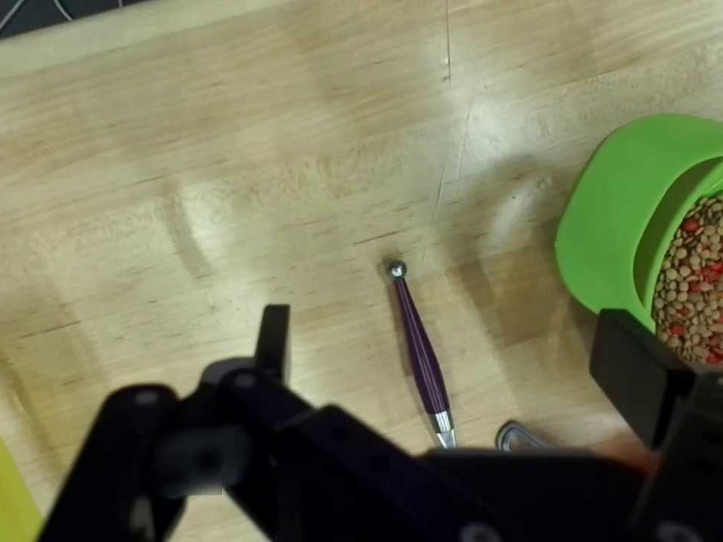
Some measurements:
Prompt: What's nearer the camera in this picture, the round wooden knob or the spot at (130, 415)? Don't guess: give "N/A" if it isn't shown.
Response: N/A

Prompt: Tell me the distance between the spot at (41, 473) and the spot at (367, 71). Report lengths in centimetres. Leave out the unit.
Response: 27.8

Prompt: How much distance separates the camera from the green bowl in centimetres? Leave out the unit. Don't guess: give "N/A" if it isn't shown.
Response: 22.5

